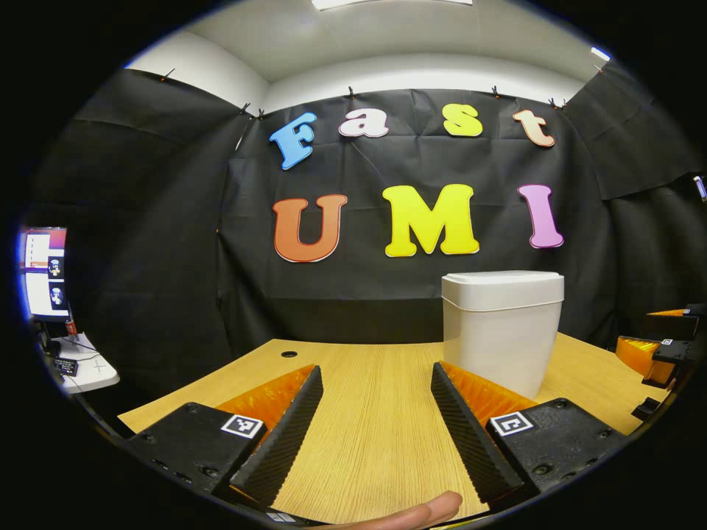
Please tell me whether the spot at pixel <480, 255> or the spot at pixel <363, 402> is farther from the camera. The spot at pixel <480, 255> is more distant.
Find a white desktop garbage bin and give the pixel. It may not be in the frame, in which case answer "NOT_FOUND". <501, 331>
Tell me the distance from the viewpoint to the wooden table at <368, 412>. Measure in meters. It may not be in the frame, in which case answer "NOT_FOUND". The camera is 0.350 m from the wooden table at <368, 412>.
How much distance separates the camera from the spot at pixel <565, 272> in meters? The depth is 0.631 m.
